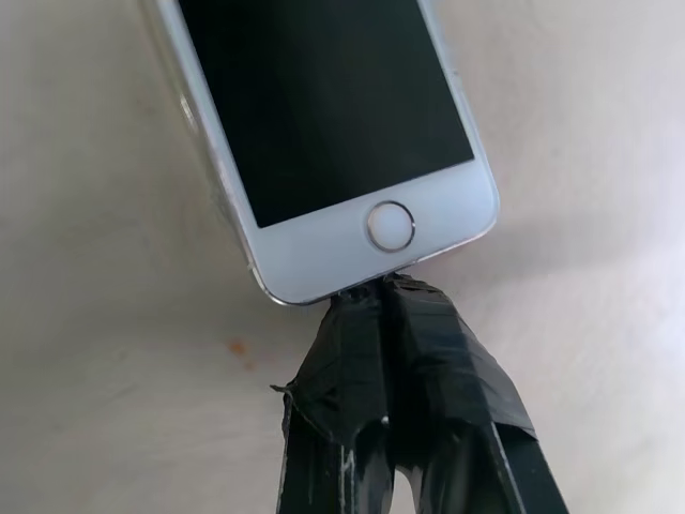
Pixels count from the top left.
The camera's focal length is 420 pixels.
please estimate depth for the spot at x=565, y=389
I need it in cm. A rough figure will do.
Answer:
13cm
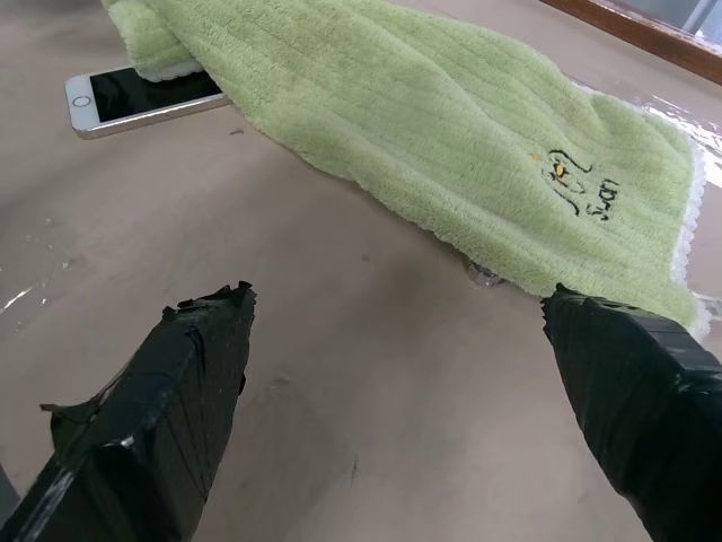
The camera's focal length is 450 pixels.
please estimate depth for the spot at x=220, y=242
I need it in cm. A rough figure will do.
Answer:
21cm
